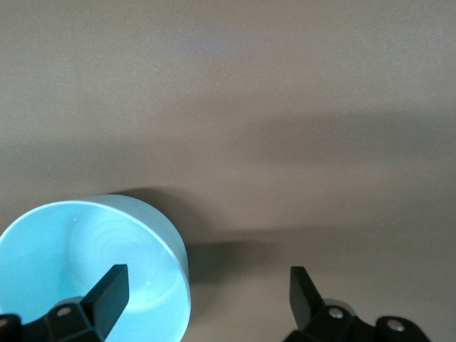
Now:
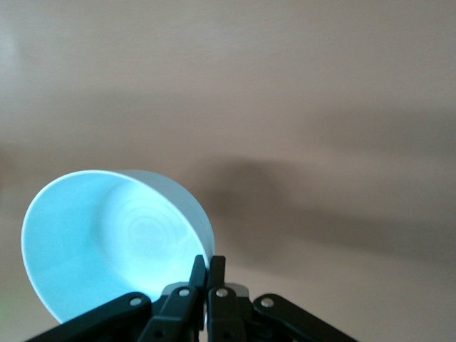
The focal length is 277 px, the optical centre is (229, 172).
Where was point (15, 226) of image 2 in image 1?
out of view
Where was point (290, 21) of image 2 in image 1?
out of view
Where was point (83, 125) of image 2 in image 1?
out of view
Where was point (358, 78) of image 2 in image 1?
[10, 124]
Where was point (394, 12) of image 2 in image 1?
[12, 55]
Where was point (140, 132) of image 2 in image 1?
out of view
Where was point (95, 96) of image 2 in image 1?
out of view
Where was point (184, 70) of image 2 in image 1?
out of view
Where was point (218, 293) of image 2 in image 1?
on the gripper
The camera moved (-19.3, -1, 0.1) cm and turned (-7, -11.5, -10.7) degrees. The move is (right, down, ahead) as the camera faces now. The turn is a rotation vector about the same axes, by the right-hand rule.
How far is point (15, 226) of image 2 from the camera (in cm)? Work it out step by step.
Match in image 1: out of view, so can't triangulate
Depth ≈ 39.6 cm
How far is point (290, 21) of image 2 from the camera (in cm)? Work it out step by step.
Match in image 1: out of view, so can't triangulate
Depth ≈ 20.3 cm
